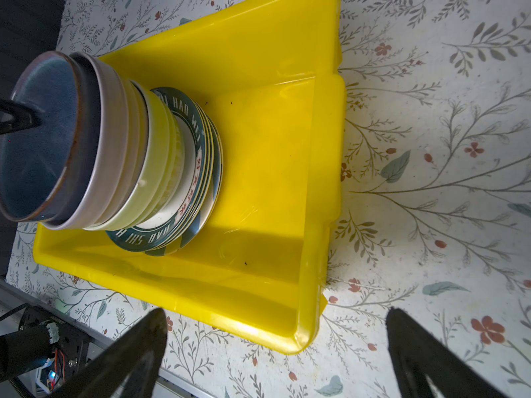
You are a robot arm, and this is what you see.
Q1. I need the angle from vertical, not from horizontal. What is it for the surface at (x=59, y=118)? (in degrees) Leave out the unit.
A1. 74

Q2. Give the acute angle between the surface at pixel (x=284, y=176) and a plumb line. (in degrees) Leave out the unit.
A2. 89

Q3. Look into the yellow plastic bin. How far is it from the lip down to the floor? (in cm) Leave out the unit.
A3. 9.3

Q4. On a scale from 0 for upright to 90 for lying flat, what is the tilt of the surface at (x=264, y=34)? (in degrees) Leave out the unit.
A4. 1

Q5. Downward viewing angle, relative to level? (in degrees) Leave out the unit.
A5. 61

